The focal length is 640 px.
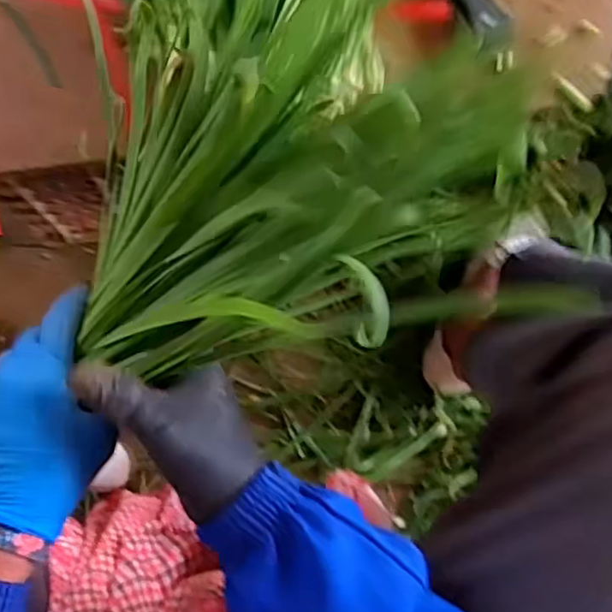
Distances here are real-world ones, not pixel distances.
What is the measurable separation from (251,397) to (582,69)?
0.445 metres

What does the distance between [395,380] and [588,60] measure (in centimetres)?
36.8

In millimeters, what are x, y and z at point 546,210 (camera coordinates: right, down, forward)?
(253, -101, 793)

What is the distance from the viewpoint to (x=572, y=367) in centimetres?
42.9

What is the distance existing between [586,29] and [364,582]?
17.85 inches

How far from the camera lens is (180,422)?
12.21 inches

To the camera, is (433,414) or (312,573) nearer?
(312,573)

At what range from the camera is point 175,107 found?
0.367 meters

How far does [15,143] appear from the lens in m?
0.492

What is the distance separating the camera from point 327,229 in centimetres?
29.4

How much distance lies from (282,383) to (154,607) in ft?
1.218

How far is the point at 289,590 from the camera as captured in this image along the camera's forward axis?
30.3cm

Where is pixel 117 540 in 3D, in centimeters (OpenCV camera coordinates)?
(-14.9, 18.5, 46.9)

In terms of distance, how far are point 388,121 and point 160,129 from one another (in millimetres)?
137

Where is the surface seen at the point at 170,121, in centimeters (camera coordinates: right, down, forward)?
(-8.0, -10.4, 36.7)

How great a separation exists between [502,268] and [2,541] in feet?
1.689

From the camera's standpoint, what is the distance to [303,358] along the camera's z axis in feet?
2.592

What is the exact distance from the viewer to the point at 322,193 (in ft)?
0.973

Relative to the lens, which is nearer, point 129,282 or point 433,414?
point 129,282

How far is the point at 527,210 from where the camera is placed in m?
0.806
